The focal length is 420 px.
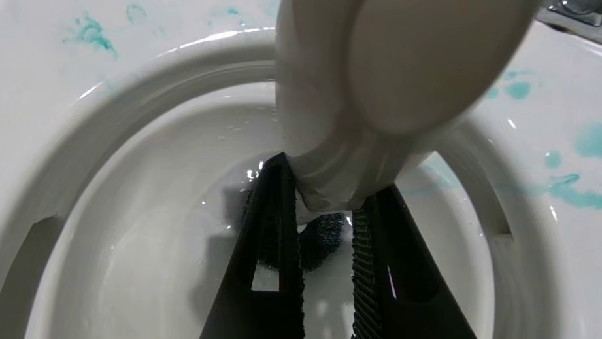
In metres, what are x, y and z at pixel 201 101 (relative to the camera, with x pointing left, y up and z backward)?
(0.061, 0.042, -0.259)

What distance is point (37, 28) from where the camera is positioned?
194 millimetres

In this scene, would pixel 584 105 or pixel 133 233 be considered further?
pixel 133 233

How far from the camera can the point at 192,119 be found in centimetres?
26.6

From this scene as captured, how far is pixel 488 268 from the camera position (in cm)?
26.9

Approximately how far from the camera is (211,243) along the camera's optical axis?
35.4 cm

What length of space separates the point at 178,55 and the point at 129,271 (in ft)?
0.591

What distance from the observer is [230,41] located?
20.5 cm

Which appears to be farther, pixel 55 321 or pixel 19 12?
pixel 55 321

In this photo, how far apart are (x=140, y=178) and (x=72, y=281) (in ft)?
0.261

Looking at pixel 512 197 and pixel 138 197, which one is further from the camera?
pixel 138 197

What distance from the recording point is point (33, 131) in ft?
0.630

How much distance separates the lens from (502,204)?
0.232m

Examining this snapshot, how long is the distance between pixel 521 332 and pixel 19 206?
27.4 centimetres

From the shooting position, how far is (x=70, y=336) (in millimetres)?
268

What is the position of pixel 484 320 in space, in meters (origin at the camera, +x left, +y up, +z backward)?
(-0.118, -0.097, -0.270)

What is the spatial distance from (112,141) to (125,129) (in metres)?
0.010

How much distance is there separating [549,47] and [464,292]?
0.157 m

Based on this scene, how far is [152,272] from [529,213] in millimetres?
261

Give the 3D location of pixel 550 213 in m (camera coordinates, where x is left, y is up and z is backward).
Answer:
(-0.122, -0.022, -0.210)

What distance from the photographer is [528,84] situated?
21.0cm
